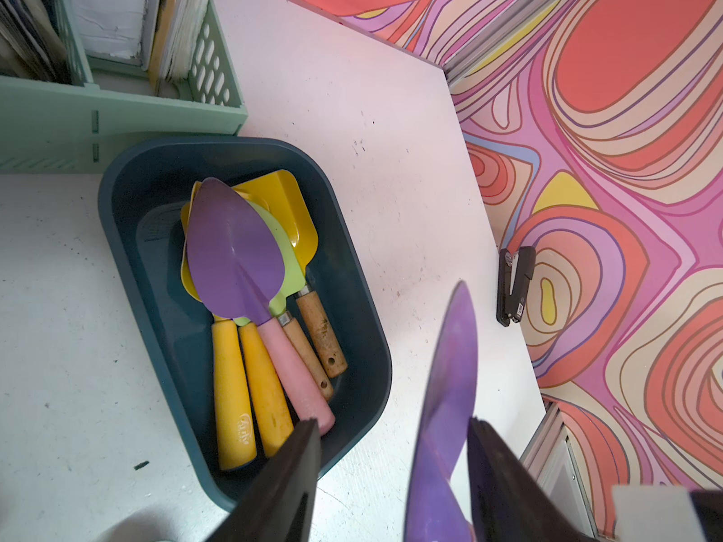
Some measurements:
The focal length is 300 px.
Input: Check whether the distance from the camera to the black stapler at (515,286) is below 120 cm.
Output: yes
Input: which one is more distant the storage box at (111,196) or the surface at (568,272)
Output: That's the surface at (568,272).
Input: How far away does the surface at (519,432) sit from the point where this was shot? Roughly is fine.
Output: Depth: 51 cm.
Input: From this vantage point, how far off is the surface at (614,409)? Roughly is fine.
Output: It's roughly 55 cm from the lens.
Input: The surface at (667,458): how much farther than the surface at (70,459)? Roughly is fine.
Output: Just about 29 cm.
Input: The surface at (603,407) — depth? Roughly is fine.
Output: That's 56 cm.
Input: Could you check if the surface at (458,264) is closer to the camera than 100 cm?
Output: yes
